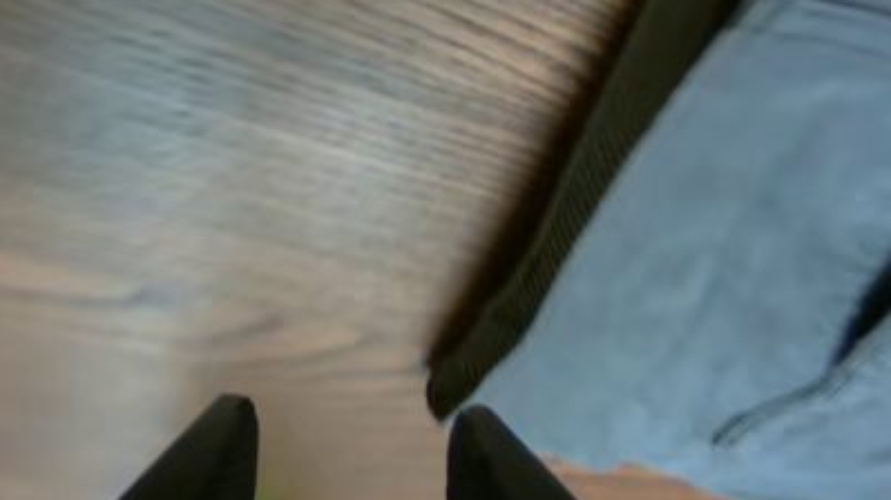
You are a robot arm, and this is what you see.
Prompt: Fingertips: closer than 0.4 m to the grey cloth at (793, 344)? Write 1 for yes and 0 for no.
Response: 1

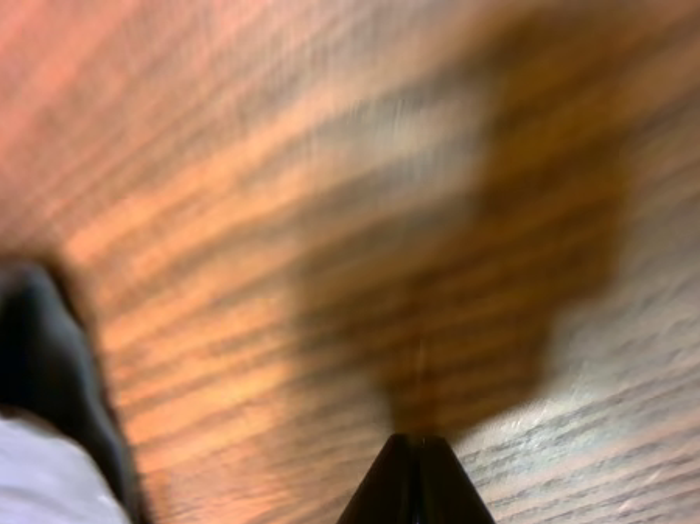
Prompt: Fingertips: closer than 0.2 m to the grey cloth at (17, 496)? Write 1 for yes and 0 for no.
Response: 1

